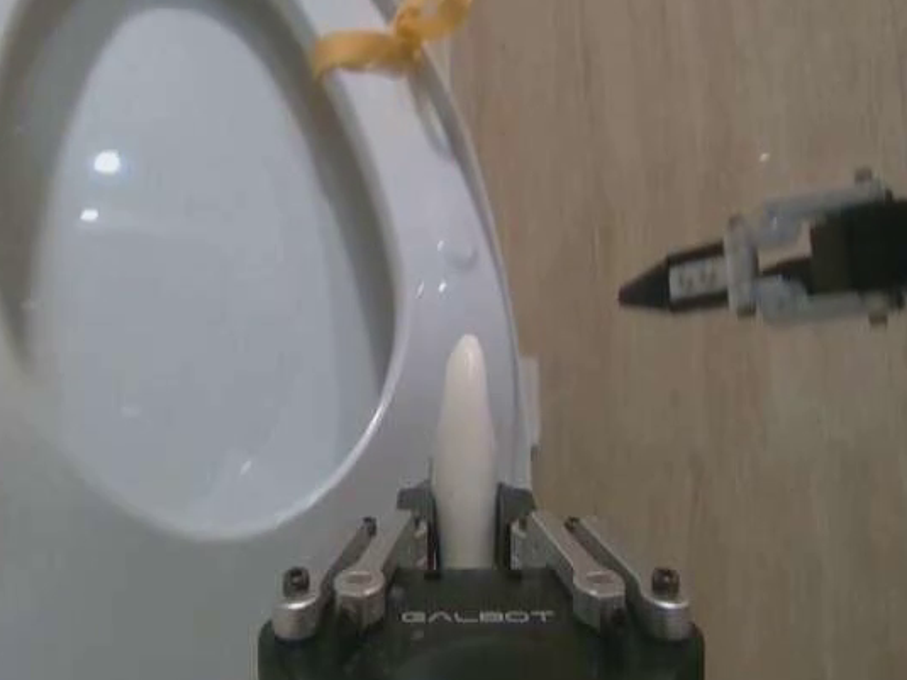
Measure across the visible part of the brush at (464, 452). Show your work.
True size ≈ 2.1 cm
Edge pixels: (435, 453), (496, 451)
Size in pixels = sqrt((496 - 435)^2 + (453 - 451)^2) = 61 px
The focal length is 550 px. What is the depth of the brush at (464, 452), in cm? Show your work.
Distance = focal length * true size / size in pixels = 550 * 2.1 / 61 = 18.9 cm
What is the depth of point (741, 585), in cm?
52.3
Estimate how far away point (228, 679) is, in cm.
25.3
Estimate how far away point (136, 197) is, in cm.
31.3
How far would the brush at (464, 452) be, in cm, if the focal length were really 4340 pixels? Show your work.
Distance = focal length * true size / size in pixels = 4340 * 2.1 / 61 = 149.4 cm
